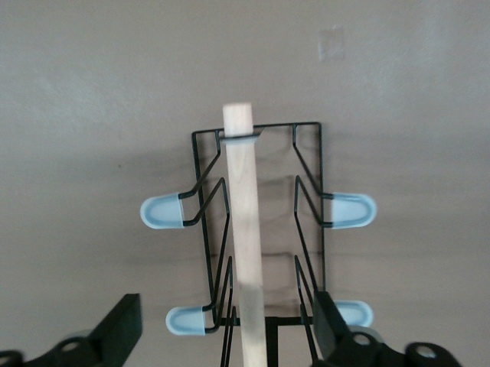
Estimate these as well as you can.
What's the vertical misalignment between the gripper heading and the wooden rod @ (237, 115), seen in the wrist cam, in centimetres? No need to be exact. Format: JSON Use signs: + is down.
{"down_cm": -10}
